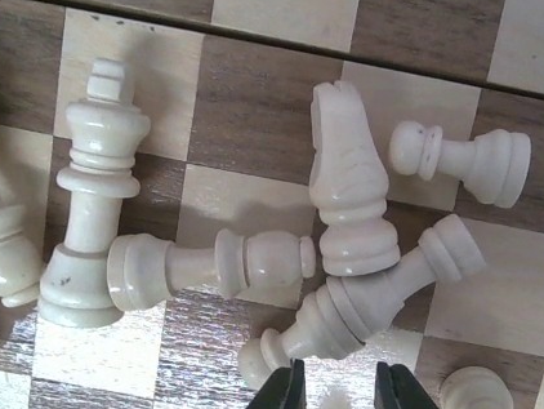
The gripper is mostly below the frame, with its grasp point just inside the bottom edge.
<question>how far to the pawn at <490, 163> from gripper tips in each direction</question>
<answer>right: 3.0 cm / up: 3.7 cm / forward: 2.4 cm</answer>
